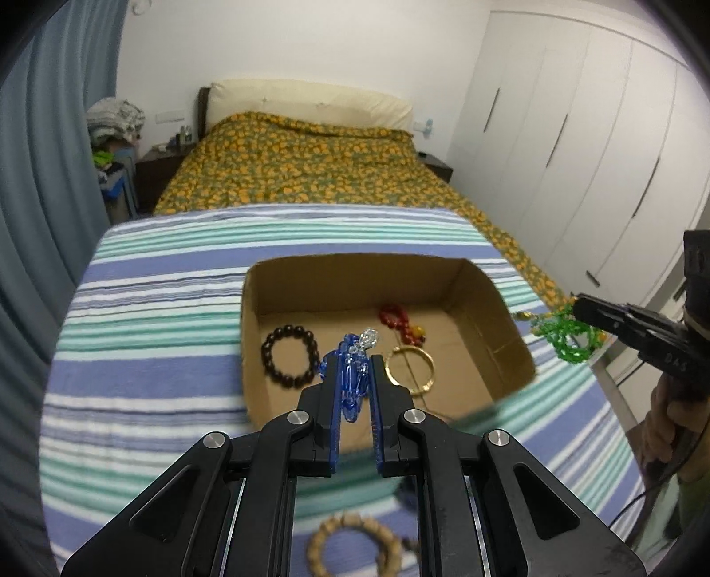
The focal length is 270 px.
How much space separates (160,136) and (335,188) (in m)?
1.606

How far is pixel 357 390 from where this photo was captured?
0.117 m

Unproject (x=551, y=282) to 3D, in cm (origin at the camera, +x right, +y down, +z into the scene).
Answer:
(99.3, -6.2, 111.0)

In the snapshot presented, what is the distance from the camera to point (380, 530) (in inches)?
6.79

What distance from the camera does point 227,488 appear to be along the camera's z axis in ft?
0.178

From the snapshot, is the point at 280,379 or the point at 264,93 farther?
the point at 264,93

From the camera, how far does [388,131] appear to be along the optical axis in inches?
75.23

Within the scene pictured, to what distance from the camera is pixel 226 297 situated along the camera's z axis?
342 mm

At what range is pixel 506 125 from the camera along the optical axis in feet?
5.715

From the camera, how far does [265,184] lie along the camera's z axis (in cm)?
125.7

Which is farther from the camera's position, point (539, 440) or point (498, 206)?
point (498, 206)

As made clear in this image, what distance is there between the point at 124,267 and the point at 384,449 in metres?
0.479

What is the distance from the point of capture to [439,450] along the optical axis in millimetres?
63

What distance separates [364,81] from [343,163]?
89.2 centimetres

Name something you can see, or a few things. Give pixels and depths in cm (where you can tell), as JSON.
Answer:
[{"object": "dark bead bracelet", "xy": [289, 362]}, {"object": "striped worktop", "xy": [147, 310], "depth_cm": 29.4}, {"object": "blue crystal bracelet", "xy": [353, 382]}, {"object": "cardboard box", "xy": [497, 301], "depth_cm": 31.7}, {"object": "gold bangle", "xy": [411, 371]}]

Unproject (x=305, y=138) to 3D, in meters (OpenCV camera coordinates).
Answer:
(-0.330, -1.082, 1.671)

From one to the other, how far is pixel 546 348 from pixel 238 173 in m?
1.538

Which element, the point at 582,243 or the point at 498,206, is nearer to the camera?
the point at 582,243
